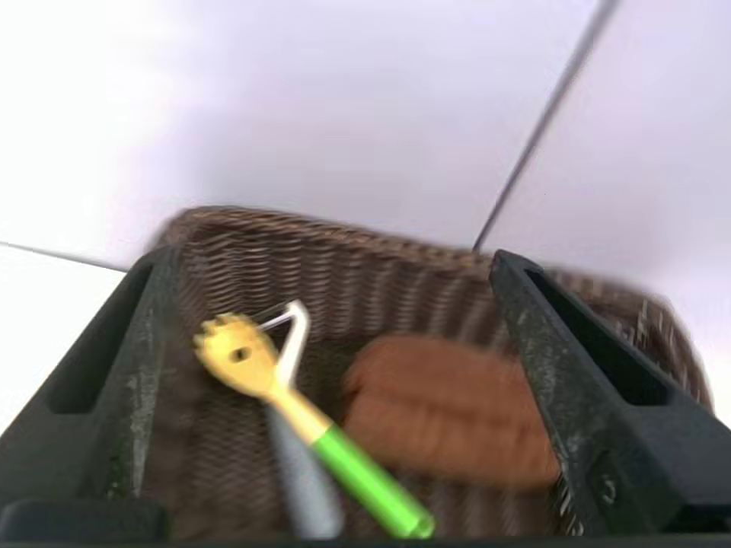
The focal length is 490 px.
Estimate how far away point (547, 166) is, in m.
0.228
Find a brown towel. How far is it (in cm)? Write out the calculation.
Pixel: (444, 419)
Edges: (441, 477), (468, 346)
Apparent span = sqrt((468 - 441)^2 + (477 - 346)^2) = 134 px
Physical span ≈ 7.2 cm
Depth = focal length * physical span / apparent span = 490 * 7.2 / 134 = 26.3 cm
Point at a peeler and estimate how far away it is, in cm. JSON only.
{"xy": [316, 512], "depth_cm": 27.4}
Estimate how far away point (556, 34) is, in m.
0.180
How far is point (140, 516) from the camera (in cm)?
6.2
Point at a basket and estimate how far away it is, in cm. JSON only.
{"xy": [380, 284], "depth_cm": 30.5}
